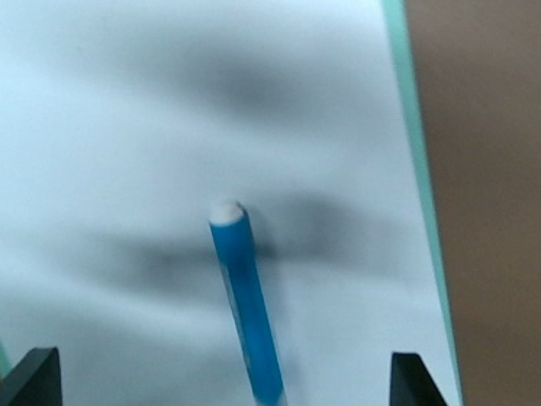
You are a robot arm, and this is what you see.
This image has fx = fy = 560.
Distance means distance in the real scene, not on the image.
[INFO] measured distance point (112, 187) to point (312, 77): 10.0 centimetres
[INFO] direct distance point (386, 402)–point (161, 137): 17.3 centimetres
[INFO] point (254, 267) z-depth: 25.4 centimetres
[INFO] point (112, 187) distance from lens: 24.9 centimetres
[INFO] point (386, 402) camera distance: 28.9 centimetres
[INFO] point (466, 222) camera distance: 25.7 centimetres
